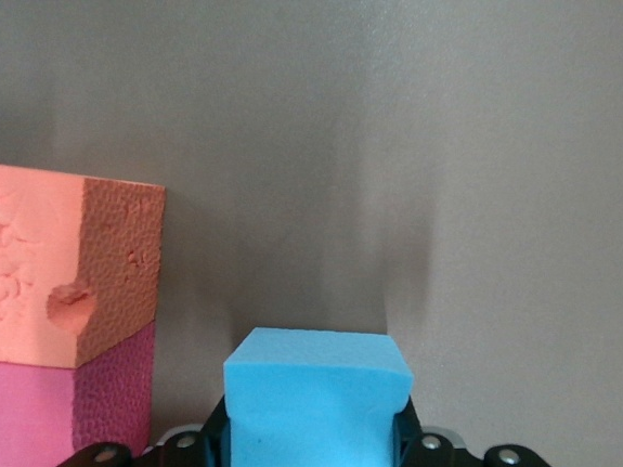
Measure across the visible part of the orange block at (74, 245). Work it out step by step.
Actual size ≈ 5.7 cm
Endpoints: (65, 366), (80, 175)
Size in pixels = √((80 − 65)² + (366 − 175)²) = 192 px
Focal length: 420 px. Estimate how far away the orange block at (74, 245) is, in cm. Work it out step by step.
Depth = focal length × actual size / size in pixels = 420 × 5.7 / 192 = 12.5 cm
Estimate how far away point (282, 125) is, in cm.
17.7
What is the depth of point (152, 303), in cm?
17.9
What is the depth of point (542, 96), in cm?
17.8
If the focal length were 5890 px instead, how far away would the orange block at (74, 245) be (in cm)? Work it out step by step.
Depth = focal length × actual size / size in pixels = 5890 × 5.7 / 192 = 174.9 cm
